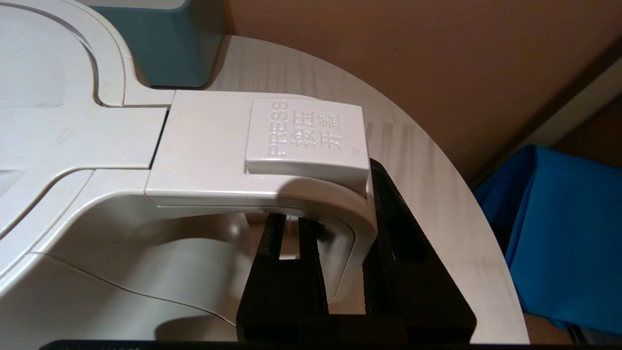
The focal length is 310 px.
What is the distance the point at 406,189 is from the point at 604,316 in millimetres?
403

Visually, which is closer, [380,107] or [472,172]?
[380,107]

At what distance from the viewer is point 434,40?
1.204 ft

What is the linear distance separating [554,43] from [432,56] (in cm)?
13.2

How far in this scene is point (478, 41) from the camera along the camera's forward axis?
1.189ft

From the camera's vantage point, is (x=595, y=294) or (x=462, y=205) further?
(x=595, y=294)

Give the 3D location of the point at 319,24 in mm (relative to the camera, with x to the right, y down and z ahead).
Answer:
(9, -176, 360)

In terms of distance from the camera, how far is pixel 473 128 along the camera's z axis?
507mm

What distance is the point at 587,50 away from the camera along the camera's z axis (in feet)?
1.190

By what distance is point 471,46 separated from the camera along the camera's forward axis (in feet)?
1.214

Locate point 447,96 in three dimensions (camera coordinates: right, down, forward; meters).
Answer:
(0.195, -0.116, 0.448)

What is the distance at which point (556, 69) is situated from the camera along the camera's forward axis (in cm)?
39.0

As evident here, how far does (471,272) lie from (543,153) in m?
0.301

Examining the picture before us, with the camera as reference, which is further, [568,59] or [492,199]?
[492,199]

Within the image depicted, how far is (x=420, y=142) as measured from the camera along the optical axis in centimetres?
28.7

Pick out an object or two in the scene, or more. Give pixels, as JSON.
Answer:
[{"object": "PRESS button", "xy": [303, 133]}]

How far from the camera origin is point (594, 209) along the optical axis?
0.420 m

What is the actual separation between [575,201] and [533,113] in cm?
13.8
